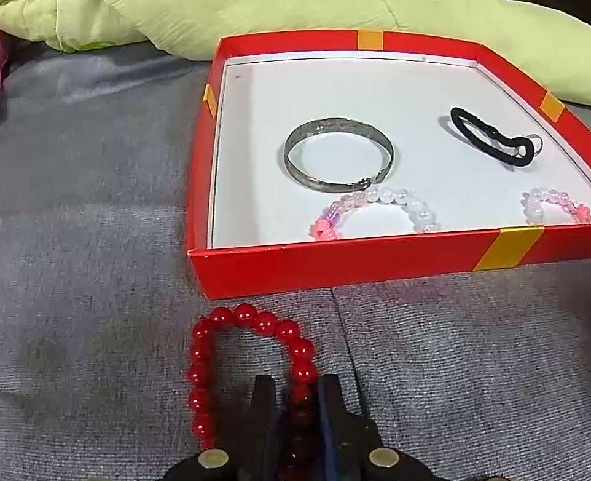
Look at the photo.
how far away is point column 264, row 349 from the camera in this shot 133 mm
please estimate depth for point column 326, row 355 131 mm
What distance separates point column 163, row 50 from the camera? 321 mm
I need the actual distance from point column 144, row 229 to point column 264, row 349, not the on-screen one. 90 mm
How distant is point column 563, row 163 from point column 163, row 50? 357 mm
